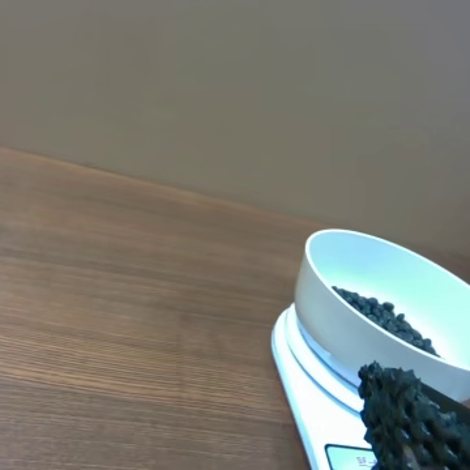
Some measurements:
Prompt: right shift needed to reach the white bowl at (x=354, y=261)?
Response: Yep

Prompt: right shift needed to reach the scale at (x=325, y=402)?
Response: Yep

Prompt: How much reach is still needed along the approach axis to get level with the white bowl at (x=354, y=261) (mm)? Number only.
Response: 278

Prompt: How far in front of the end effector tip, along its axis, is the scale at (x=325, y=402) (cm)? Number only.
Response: 15.1

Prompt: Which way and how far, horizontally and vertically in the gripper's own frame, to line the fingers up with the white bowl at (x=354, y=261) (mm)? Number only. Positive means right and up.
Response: 167, -126

